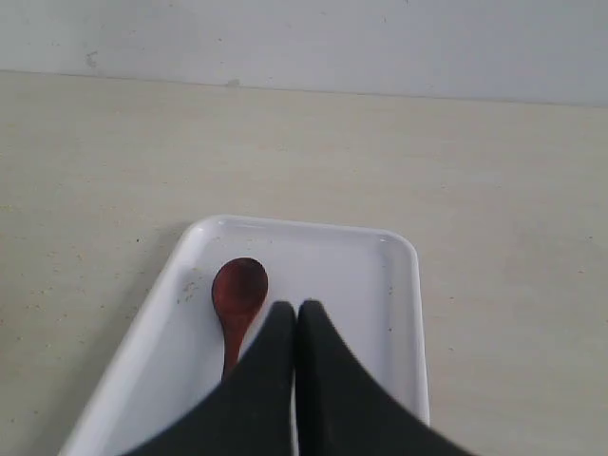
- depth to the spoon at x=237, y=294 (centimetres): 35.1
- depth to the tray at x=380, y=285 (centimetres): 37.8
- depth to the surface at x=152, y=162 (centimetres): 53.8
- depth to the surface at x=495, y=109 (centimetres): 66.2
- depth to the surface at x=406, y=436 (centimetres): 6.3
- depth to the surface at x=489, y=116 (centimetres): 64.4
